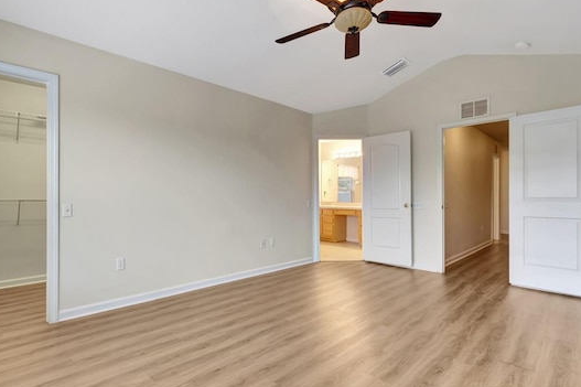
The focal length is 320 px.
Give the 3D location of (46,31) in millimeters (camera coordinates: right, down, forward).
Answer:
(-2123, -1408, 2668)

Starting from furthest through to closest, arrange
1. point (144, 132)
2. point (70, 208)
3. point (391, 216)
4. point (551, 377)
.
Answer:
1. point (391, 216)
2. point (144, 132)
3. point (70, 208)
4. point (551, 377)

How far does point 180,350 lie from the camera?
223 centimetres

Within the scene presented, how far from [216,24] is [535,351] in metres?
3.62

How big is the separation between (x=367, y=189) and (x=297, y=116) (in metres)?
1.66

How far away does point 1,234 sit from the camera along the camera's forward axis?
366 cm

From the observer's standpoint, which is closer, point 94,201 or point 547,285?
point 94,201

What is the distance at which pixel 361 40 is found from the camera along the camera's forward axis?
3.52 metres

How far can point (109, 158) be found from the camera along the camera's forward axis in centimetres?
304

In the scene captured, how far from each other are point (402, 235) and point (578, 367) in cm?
283

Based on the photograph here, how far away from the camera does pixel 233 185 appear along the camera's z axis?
4183 millimetres

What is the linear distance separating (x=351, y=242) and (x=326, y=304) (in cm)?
448

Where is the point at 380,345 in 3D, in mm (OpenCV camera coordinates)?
(661, 1128, 2370)

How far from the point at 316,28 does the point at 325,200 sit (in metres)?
6.16

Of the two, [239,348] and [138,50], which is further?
[138,50]

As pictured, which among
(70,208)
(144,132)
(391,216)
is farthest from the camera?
(391,216)

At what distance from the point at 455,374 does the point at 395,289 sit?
71.4 inches

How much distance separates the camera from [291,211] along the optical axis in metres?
5.05

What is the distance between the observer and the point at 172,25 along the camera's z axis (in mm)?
2820

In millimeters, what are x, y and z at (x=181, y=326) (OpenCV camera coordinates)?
(-942, 1149, 2637)

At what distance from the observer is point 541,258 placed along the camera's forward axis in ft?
12.7

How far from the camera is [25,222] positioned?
3854 mm

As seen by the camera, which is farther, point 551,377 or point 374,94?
point 374,94
